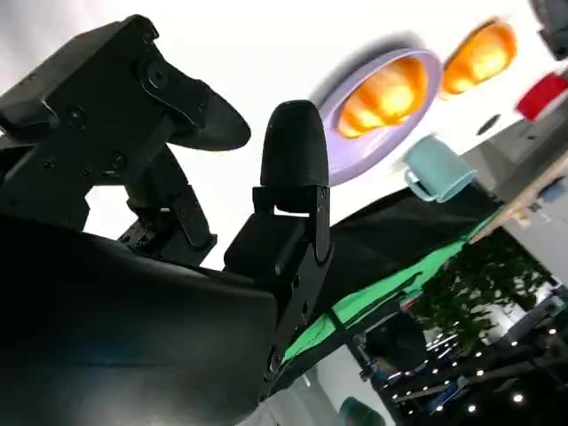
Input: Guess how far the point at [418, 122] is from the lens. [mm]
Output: Depth: 454 millimetres.
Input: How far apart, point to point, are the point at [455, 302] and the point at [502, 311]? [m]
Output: About 0.549 metres apart.
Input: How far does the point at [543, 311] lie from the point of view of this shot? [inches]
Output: Roughly 163.6 inches.
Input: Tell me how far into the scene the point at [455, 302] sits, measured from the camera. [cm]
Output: Somewhere near 385.8 centimetres.
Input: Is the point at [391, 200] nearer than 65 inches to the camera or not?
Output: yes
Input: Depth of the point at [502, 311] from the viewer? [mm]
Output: 3863 millimetres, roughly.
